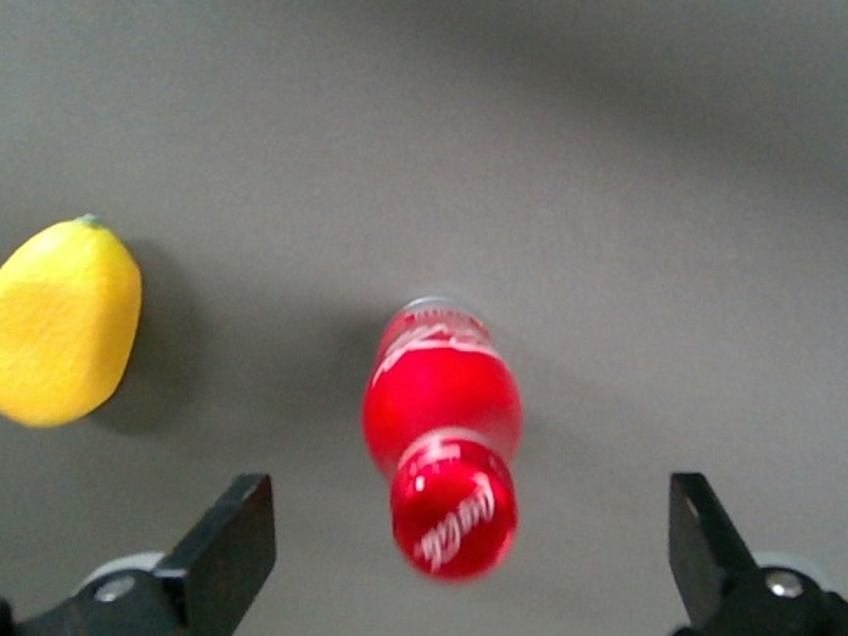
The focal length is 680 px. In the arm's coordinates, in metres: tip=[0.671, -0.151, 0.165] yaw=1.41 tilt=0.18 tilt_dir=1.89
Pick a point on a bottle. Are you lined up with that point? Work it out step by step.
Bottle: at (441, 406)
Spot straight below the gripper: (463, 485)
Error right in the image ≈ -0.004 m
Error up in the image ≈ 0.011 m
Image right, in the arm's axes = (cos(yaw), sin(yaw)) = (cos(1.41), sin(1.41)) = (0.160, 0.987)
Image up, in the arm's axes = (-sin(yaw), cos(yaw)) = (-0.987, 0.160)
Move = error right × image right + error up × image up = -0.004 × (0.160, 0.987) + 0.011 × (-0.987, 0.160) = (-0.011, -0.002) m
New position = tip + move = (0.671, -0.151) + (-0.011, -0.002) = (0.660, -0.153) m
Distance to move = √((-0.011)² + (-0.002)²) = 0.011 m
Lined up (within 0.02 m)? 0.011 < 0.02, so yes
